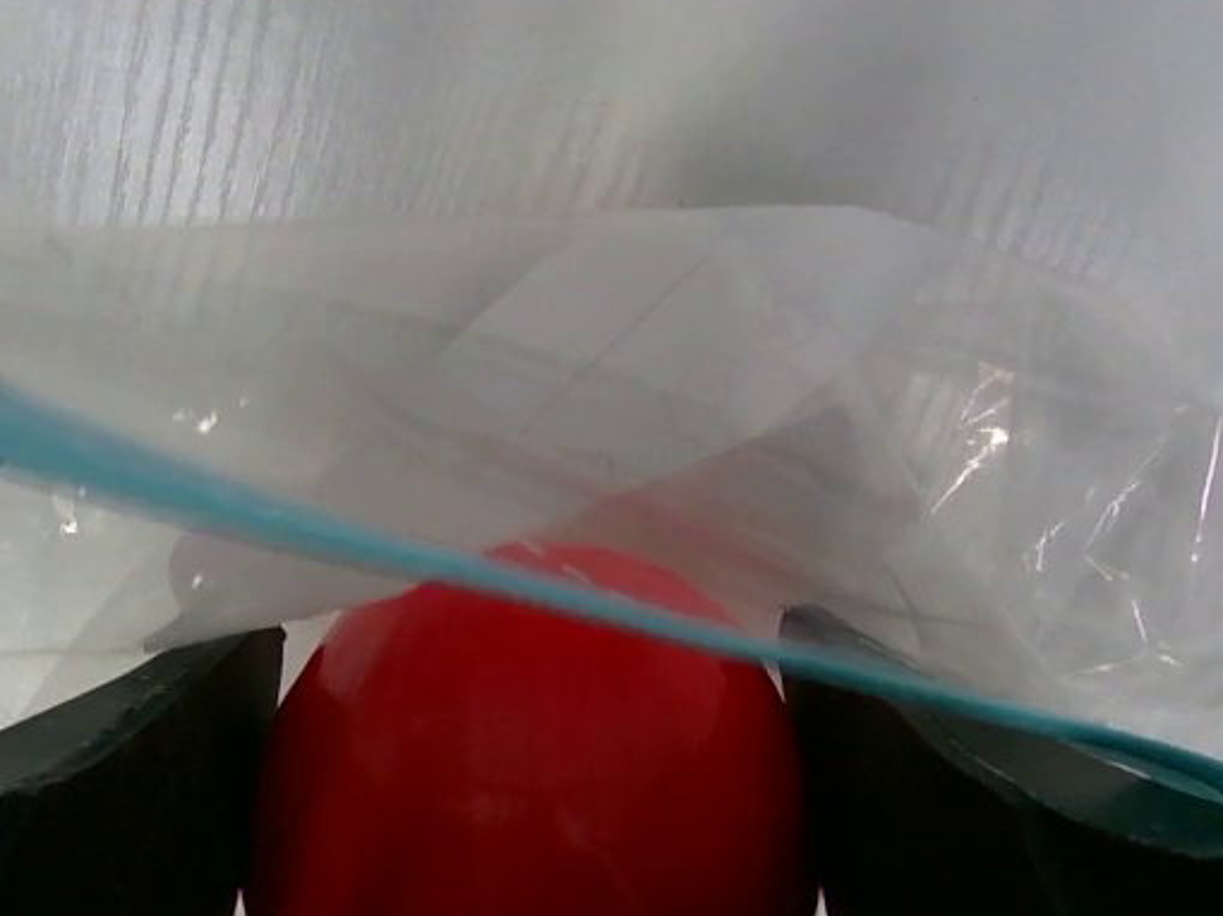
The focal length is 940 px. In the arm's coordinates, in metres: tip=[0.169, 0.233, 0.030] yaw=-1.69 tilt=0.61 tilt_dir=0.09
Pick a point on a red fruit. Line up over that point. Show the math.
Red fruit: at (533, 814)
Going straight down, the gripper lands at: (532, 620)
Gap right in the image ≈ 0.009 m
Gap up in the image ≈ 0.000 m
Image right, in the arm's axes = (cos(yaw), sin(yaw)) = (cos(-1.69), sin(-1.69)) = (-0.119, -0.993)
Image up, in the arm's axes = (-sin(yaw), cos(yaw)) = (0.993, -0.119)
Move = gap right · image right + gap up · image up = 0.009 · (-0.119, -0.993) + 0.000 · (0.993, -0.119) = (-0.001, -0.009) m
New position = tip + move = (0.169, 0.233) + (-0.001, -0.009) = (0.168, 0.224) m
Distance to move = √((-0.001)² + (-0.009)²) = 0.009 m
Lined up to begin with (within 0.02 m)? 0.009 < 0.02, so yes
